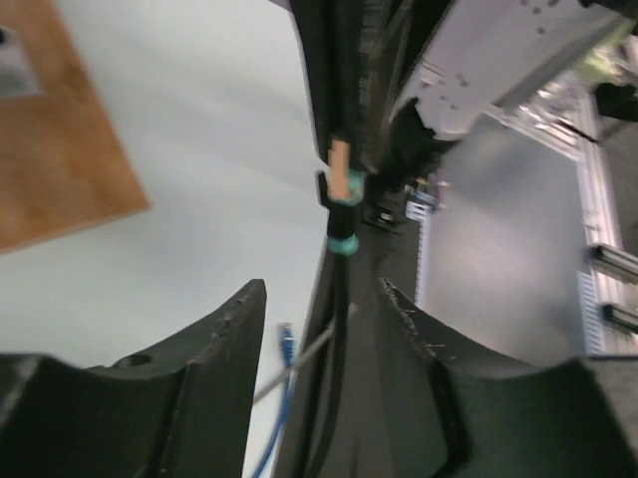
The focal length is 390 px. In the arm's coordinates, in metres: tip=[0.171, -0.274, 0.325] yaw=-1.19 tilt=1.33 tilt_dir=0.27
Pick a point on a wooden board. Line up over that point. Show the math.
Wooden board: pixel (67, 176)
Spot straight below the gripper: (207, 371)
Offset right in the picture ≈ -0.176 m
Offset up in the picture ≈ 0.199 m
Picture right, in the arm's axes = (cos(yaw), sin(yaw)) = (cos(-1.19), sin(-1.19)) = (0.372, -0.928)
Picture up, in the arm's axes = (-sin(yaw), cos(yaw)) = (0.928, 0.372)
Move = offset right × picture right + offset up × picture up = -0.176 × (0.372, -0.928) + 0.199 × (0.928, 0.372) = (0.119, 0.237) m
Target = tip + move = (0.171, -0.274) + (0.119, 0.237) = (0.290, -0.037) m
Distance to move = √(0.119² + 0.237²) = 0.265 m
Lined up already (within 0.02 m)? 0.265 ≥ 0.02, so no
